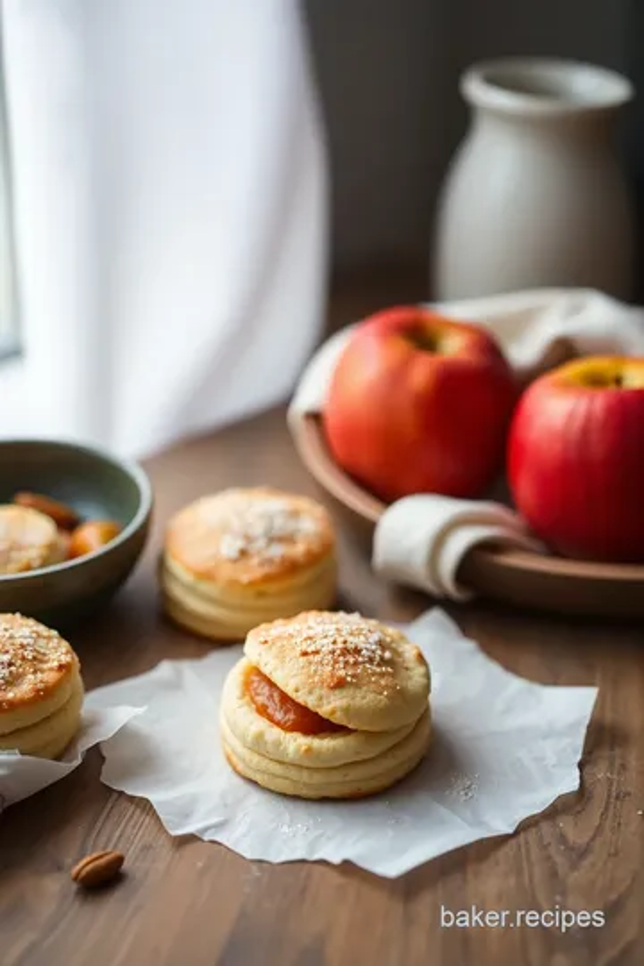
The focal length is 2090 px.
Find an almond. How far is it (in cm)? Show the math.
Position in the image: (49, 508)
Edges: (16, 494), (77, 523)
Span in the image = sqrt((77 - 16)**2 + (523 - 494)**2) = 68 px
Actual span ~ 2.5 cm
Distance from the camera = focal length * actual span / span in the image = 2090 * 2.5 / 68 = 76.8 cm
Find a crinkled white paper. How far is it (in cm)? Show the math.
Position in the image: (387, 829)
Edges: (104, 771), (580, 754)
Span in the image = sqrt((580 - 104)**2 + (771 - 754)**2) = 476 px
Actual span ~ 15.9 cm
Distance from the camera = focal length * actual span / span in the image = 2090 * 15.9 / 476 = 69.8 cm
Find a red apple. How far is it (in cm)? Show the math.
Position in the image: (419, 405)
Edges: (381, 312), (457, 496)
Span in the image = sqrt((457 - 381)**2 + (496 - 312)**2) = 199 px
Actual span ~ 7.8 cm
Distance from the camera = focal length * actual span / span in the image = 2090 * 7.8 / 199 = 81.9 cm
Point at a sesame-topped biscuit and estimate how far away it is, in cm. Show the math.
Position in the image: (326, 707)
Edges: (220, 716), (428, 696)
Span in the image = sqrt((428 - 220)**2 + (716 - 696)**2) = 209 px
Actual span ~ 6.8 cm
Distance from the camera = focal length * actual span / span in the image = 2090 * 6.8 / 209 = 68.0 cm
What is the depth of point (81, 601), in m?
0.747
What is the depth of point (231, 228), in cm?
92.1
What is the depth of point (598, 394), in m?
0.774
